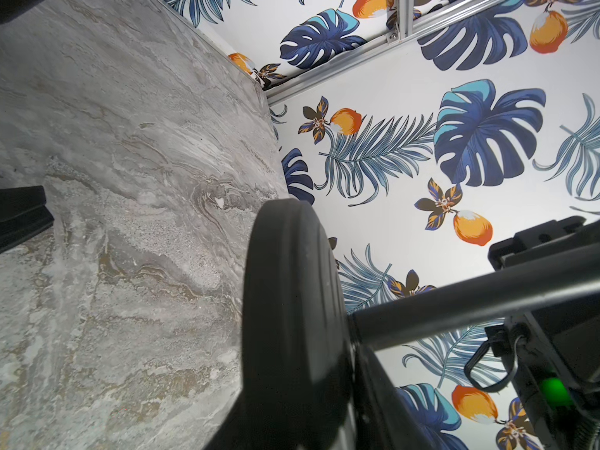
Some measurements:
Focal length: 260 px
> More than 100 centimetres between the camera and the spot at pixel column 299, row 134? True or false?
false
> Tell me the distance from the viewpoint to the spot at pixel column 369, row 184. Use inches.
27.1 inches, roughly.
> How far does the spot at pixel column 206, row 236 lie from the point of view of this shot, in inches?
Somewhere near 15.8 inches.
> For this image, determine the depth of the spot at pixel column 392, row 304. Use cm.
10.9 centimetres, roughly.
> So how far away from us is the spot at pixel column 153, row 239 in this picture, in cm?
That's 32.1 centimetres.
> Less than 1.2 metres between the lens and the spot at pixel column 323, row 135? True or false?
true
